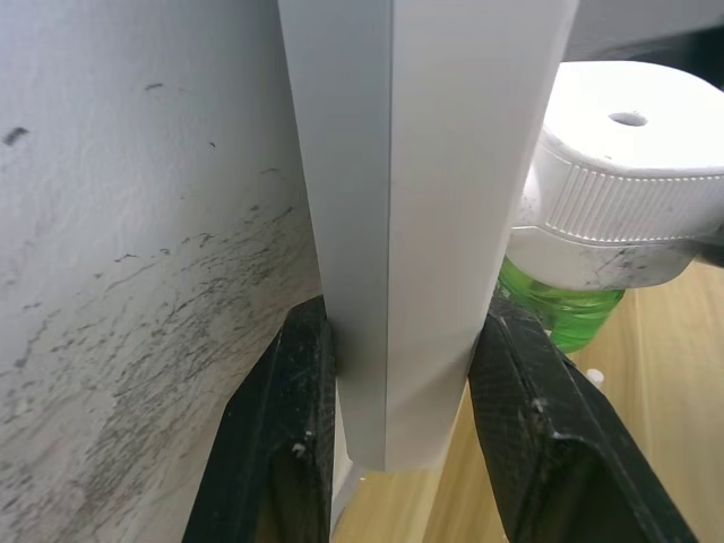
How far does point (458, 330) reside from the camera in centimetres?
7.6

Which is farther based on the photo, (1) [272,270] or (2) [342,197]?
(1) [272,270]

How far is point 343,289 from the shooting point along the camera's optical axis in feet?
0.240

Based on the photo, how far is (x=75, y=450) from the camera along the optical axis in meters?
0.079

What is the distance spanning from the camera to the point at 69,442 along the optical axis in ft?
0.253

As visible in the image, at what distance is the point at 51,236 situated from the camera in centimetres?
6.2

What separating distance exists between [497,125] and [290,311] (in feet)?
0.156

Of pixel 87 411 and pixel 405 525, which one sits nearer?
pixel 87 411

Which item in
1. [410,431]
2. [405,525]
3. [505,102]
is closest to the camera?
[505,102]

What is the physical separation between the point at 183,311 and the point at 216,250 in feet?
0.045

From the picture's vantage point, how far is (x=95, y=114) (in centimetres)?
6.1

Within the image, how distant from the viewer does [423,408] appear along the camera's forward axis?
0.095m

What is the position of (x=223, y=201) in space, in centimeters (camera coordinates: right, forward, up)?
(-2.6, 8.5, 1.3)

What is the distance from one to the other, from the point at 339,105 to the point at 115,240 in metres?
0.041

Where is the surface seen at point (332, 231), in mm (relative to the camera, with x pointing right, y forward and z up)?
(-4, 66, 6)

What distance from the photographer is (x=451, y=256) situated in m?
0.066

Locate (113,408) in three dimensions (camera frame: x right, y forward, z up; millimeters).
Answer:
(-46, 83, -26)

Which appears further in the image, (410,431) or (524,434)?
(410,431)

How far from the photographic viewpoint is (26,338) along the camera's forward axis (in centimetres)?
6.4

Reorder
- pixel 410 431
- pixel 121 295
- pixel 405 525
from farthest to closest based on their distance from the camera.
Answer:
pixel 405 525
pixel 410 431
pixel 121 295

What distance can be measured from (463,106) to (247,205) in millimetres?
51

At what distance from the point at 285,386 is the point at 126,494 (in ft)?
0.185

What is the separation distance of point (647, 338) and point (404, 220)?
1.453ft
